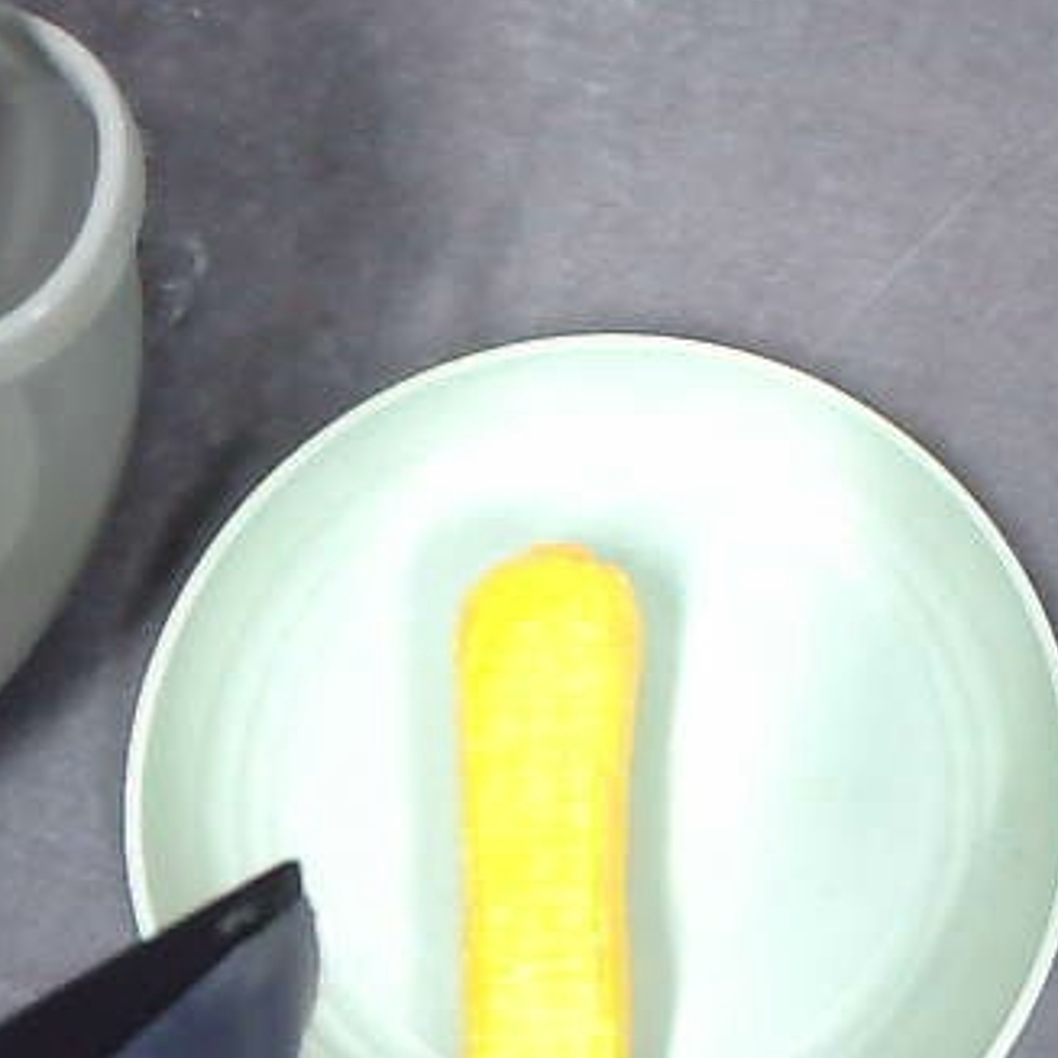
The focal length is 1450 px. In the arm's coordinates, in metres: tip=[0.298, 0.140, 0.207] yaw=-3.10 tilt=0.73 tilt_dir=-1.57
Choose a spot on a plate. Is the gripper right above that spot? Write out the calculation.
Plate: at (884, 781)
Going straight down, the gripper lands at: (665, 1054)
Offset right in the image ~ 0.049 m
Offset up in the image ~ 0.060 m
Image right, in the arm's axes = (cos(yaw), sin(yaw)) = (cos(-3.10), sin(-3.10)) = (-0.999, -0.042)
Image up, in the arm's axes = (-sin(yaw), cos(yaw)) = (0.042, -0.999)
Move = offset right * image right + offset up * image up = 0.049 * (-0.999, -0.042) + 0.060 * (0.042, -0.999) = (-0.046, -0.062) m
New position = tip + move = (0.298, 0.140) + (-0.046, -0.062) = (0.252, 0.078) m
Distance to move = sqrt((-0.046)**2 + (-0.062)**2) = 0.077 m
Lined up (within 0.02 m)? 0.077 >= 0.02, so no
